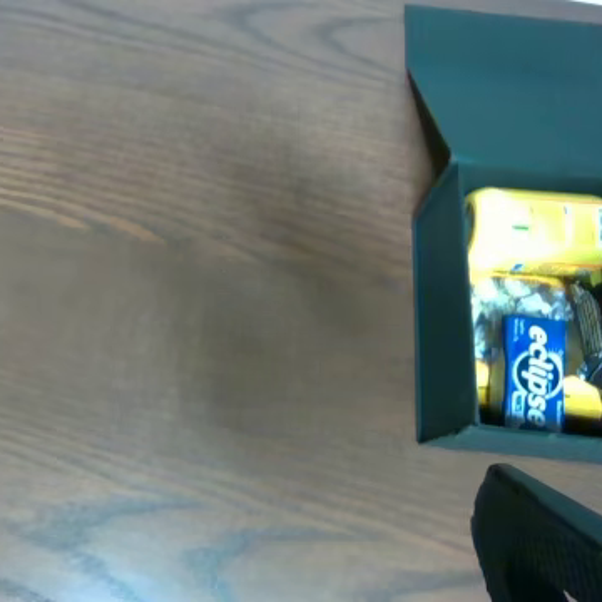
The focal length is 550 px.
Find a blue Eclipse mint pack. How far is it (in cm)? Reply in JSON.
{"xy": [535, 335], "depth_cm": 33.9}
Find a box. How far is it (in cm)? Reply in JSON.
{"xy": [539, 124], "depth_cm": 41.9}
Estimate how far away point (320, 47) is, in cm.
50.3
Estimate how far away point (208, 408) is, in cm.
38.0
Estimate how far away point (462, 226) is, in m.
0.35
